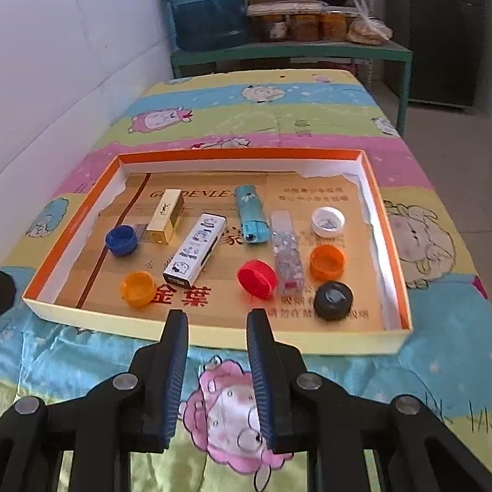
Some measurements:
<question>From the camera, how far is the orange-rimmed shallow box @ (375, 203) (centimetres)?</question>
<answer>Its depth is about 28.1 cm.</answer>
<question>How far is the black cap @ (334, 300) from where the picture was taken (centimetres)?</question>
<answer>It's roughly 22.7 cm from the lens.</answer>
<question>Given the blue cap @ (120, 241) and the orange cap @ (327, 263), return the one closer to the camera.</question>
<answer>It looks like the orange cap is nearer.</answer>
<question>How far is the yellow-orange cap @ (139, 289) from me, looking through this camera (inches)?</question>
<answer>10.4 in.</answer>
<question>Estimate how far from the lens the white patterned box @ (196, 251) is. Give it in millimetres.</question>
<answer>Looks like 280 mm.</answer>
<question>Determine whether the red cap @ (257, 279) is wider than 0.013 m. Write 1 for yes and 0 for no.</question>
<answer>1</answer>
